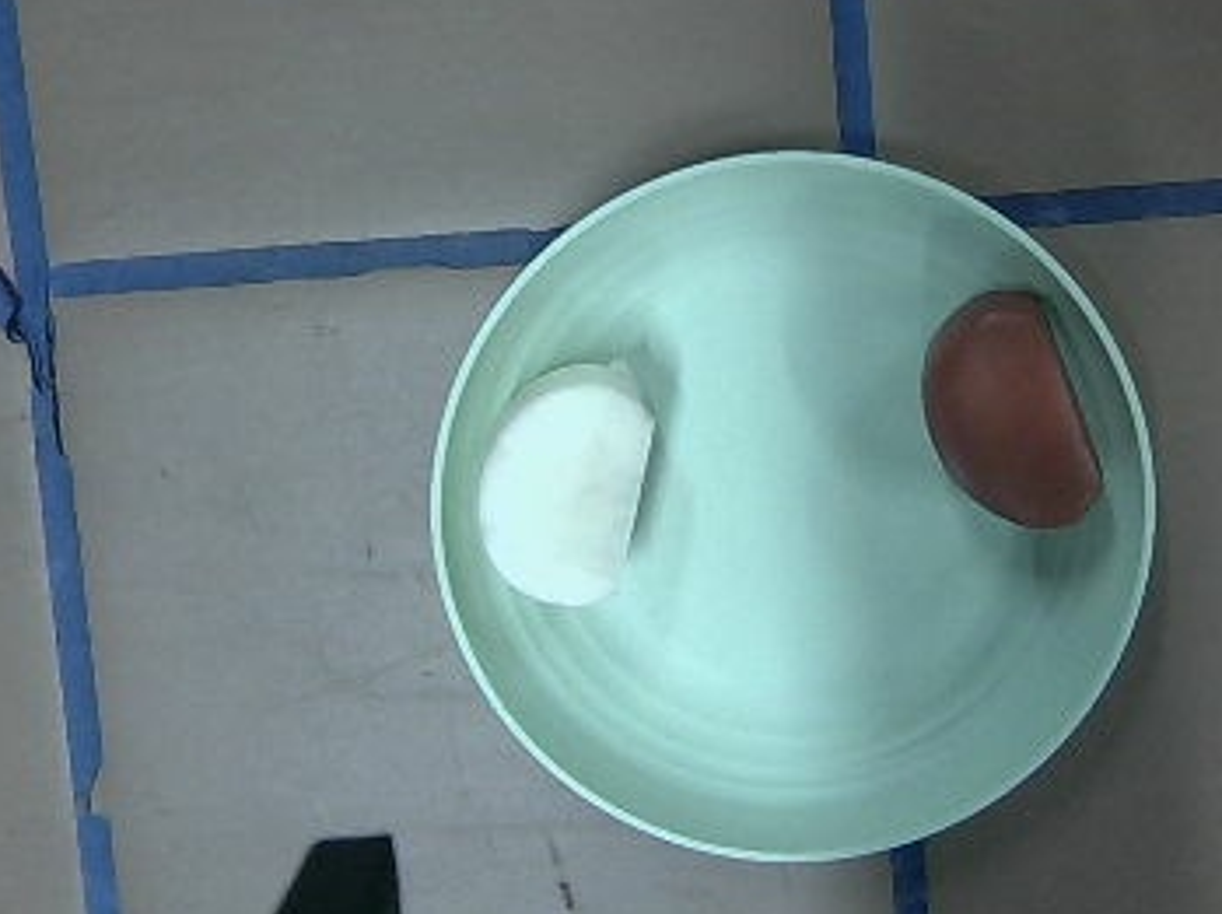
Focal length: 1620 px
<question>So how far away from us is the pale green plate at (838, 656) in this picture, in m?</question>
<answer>Its depth is about 0.476 m.</answer>
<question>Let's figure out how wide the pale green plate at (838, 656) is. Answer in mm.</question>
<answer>Maybe 199 mm.</answer>
